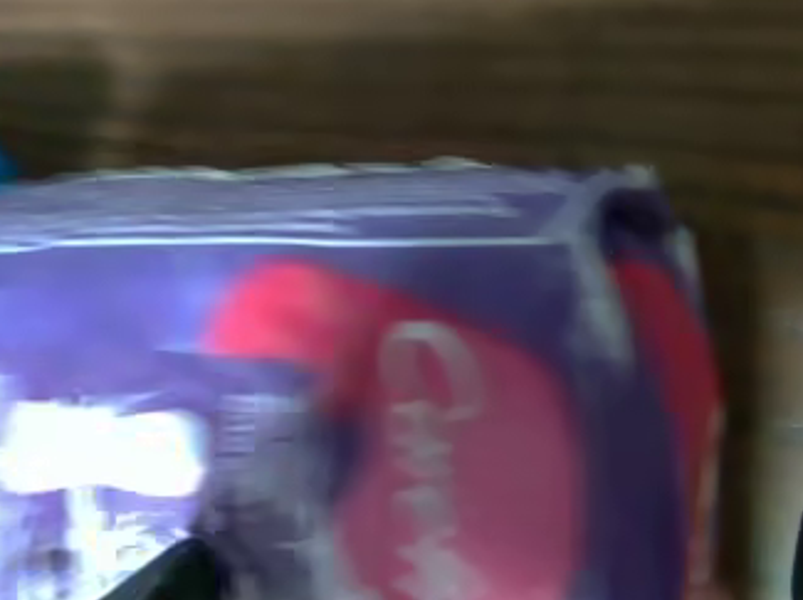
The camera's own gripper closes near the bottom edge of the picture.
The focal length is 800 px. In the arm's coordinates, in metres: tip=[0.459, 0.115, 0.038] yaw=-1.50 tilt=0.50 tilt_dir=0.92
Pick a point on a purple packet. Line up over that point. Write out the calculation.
Purple packet: pixel (322, 453)
Going straight down, the gripper lands at: (482, 594)
Offset right in the image ≈ -0.015 m
Offset up in the image ≈ 0.019 m
Image right, in the arm's axes = (cos(yaw), sin(yaw)) = (cos(-1.50), sin(-1.50)) = (0.071, -0.997)
Image up, in the arm's axes = (-sin(yaw), cos(yaw)) = (0.997, 0.071)
Move = offset right × image right + offset up × image up = -0.015 × (0.071, -0.997) + 0.019 × (0.997, 0.071) = (0.018, 0.016) m
Target = tip + move = (0.459, 0.115) + (0.018, 0.016) = (0.477, 0.131) m
Length of the move = √(0.018² + 0.016²) = 0.024 m
Lined up already (within 0.02 m)? 0.024 ≥ 0.02, so no
